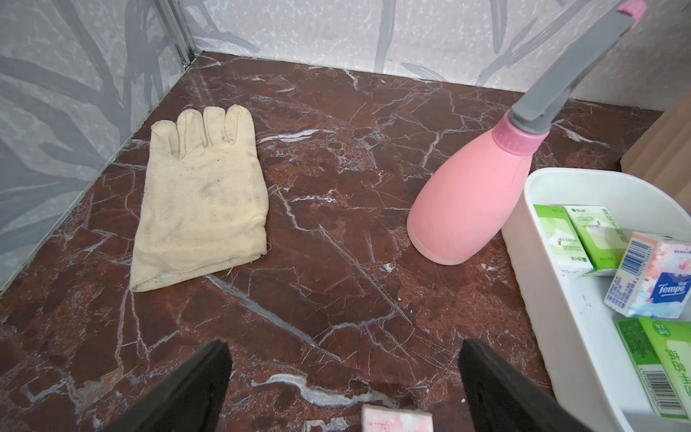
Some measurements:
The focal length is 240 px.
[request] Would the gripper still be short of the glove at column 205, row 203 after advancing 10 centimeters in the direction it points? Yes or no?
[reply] Yes
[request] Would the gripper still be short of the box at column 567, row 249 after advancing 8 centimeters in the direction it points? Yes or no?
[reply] Yes
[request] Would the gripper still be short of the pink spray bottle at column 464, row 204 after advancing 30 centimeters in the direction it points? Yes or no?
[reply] No
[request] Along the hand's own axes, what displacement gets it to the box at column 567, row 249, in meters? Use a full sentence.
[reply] In the end effector's own frame, reaching the box at column 567, row 249 takes a move of 0.232 meters right, 0.056 meters down and 0.146 meters forward.
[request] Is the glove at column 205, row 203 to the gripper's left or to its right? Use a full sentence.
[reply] Horizontally, the glove at column 205, row 203 is offset from the gripper to the left.
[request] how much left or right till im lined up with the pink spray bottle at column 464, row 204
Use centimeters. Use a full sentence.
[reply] Lining my fingers up with the pink spray bottle at column 464, row 204 takes a sideways move of 10.1 centimeters right.
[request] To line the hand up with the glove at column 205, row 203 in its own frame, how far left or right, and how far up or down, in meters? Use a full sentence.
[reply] The in-plane displacement from the gripper axis to the glove at column 205, row 203 amounts to 0.163 meters left and 0.030 meters down.
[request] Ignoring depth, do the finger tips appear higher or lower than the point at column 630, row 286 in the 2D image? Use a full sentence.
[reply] The finger tips are lower in the 2D image.
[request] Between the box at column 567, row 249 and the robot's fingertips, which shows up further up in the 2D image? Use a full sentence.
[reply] The box at column 567, row 249 is further up in the 2D image.
